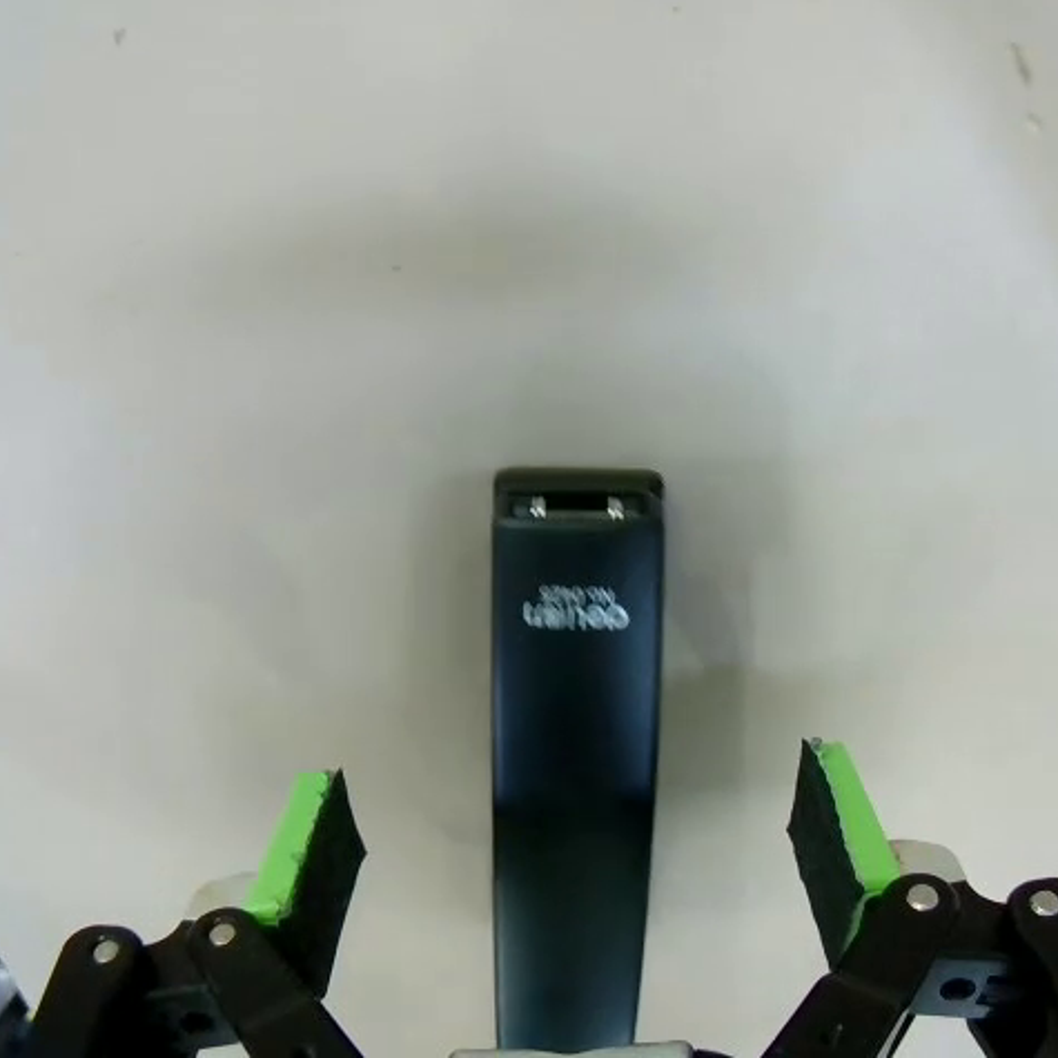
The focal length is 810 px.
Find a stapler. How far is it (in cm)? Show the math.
Location: (575, 727)
Edge pixels: (493, 758), (658, 758)
Size in the image = 658 - 493 = 165 px
True size ≈ 2.8 cm
Distance from the camera = focal length · true size / size in the image = 810 · 2.8 / 165 = 13.7 cm
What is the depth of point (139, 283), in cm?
15.8
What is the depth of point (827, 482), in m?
0.16
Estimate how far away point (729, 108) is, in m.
0.14
